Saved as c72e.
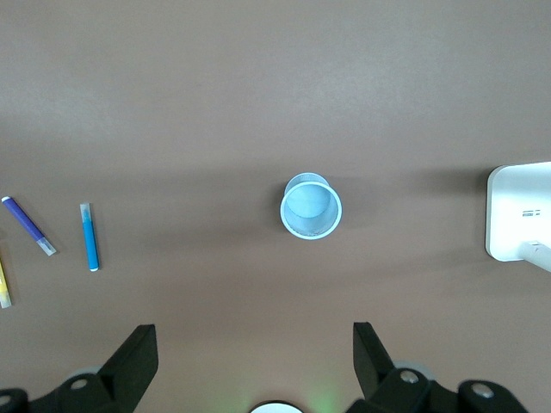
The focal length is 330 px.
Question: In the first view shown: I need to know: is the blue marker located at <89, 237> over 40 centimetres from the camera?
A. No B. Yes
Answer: B

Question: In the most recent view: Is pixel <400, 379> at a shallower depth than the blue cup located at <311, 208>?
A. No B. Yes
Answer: B

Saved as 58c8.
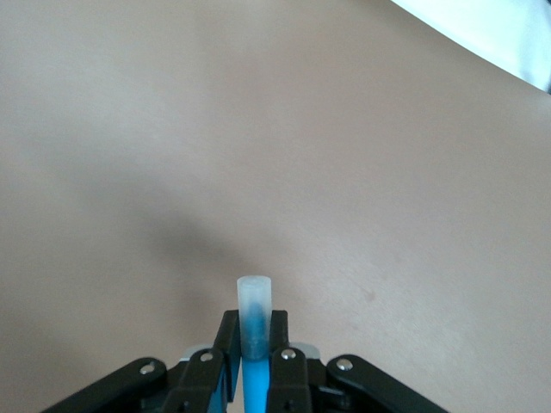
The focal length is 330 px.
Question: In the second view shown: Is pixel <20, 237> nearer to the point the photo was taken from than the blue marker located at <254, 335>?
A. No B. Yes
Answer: A

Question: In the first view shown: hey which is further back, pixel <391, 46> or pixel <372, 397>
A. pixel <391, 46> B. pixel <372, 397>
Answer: A

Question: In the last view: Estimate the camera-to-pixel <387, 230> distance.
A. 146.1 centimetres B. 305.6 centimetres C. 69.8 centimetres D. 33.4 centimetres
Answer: D

